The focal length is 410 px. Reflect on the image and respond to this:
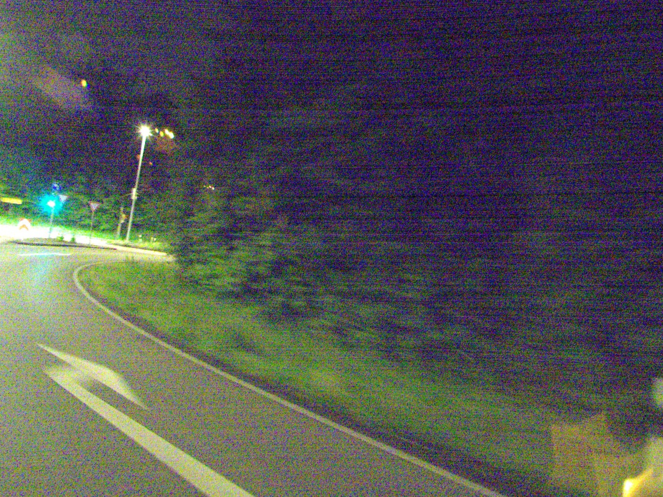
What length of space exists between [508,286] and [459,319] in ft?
4.15

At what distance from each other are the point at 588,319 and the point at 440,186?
4446 millimetres

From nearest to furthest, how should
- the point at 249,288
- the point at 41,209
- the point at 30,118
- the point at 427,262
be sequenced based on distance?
the point at 427,262
the point at 249,288
the point at 41,209
the point at 30,118

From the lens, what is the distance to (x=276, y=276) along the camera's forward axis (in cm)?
1098

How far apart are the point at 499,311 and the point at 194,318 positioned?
19.5ft

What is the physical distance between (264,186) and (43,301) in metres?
6.46

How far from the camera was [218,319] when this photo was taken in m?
8.64

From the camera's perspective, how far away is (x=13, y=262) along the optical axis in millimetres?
14114

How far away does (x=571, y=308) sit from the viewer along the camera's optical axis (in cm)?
642

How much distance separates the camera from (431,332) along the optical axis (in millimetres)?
7409

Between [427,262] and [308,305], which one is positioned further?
[308,305]

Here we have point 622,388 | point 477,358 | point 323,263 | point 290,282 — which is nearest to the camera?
point 622,388

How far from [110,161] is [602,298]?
56.4 meters

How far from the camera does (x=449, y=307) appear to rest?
25.8 ft

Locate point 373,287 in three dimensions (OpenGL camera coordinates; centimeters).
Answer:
(86, -78, -840)

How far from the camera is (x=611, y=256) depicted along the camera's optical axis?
6563mm

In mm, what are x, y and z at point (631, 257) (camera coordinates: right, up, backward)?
(4389, -133, -6171)

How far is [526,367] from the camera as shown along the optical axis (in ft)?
20.9

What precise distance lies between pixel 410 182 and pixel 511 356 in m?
4.17

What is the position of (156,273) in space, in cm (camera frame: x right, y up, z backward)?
(-811, -111, -1857)

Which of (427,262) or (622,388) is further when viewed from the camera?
(427,262)

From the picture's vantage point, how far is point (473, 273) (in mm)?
7414

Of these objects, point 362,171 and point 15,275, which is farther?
point 15,275
